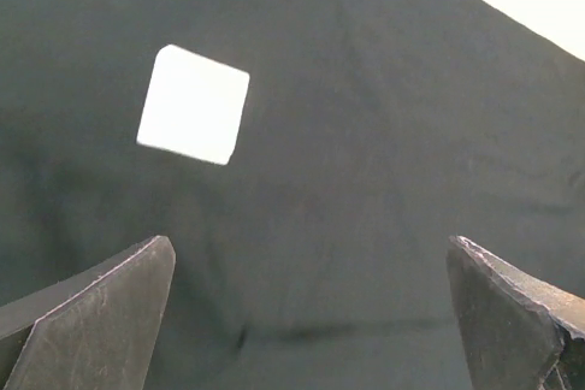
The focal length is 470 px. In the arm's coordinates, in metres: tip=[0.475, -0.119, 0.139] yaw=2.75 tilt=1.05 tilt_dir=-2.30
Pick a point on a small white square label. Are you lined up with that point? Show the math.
Small white square label: pixel (195, 99)
Where the gripper would land if lowered straight down: (200, 235)
Offset right in the picture ≈ -0.007 m
Offset up in the picture ≈ 0.074 m
Picture right, in the arm's axes = (cos(yaw), sin(yaw)) = (cos(2.75), sin(2.75)) = (-0.924, 0.382)
Picture up, in the arm's axes = (-sin(yaw), cos(yaw)) = (-0.382, -0.924)
Move = offset right × picture right + offset up × picture up = -0.007 × (-0.924, 0.382) + 0.074 × (-0.382, -0.924) = (-0.022, -0.071) m
Target = tip + move = (0.475, -0.119) + (-0.022, -0.071) = (0.453, -0.190) m
Length of the move = √((-0.022)² + (-0.071)²) = 0.074 m
Lined up (within 0.02 m)? 0.074 ≥ 0.02, so no
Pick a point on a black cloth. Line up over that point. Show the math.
Black cloth: pixel (412, 119)
Where the gripper would land if lowered straight down: (200, 235)
Offset right in the picture ≈ 0.148 m
Offset up in the picture ≈ 0.082 m
Picture right, in the arm's axes = (cos(yaw), sin(yaw)) = (cos(2.75), sin(2.75)) = (-0.924, 0.382)
Picture up, in the arm's axes = (-sin(yaw), cos(yaw)) = (-0.382, -0.924)
Move = offset right × picture right + offset up × picture up = 0.148 × (-0.924, 0.382) + 0.082 × (-0.382, -0.924) = (-0.168, -0.019) m
Target = tip + move = (0.475, -0.119) + (-0.168, -0.019) = (0.307, -0.138) m
Length of the move = √((-0.168)² + (-0.019)²) = 0.169 m
Lined up to begin with (within 0.02 m)? 0.169 ≥ 0.02, so no
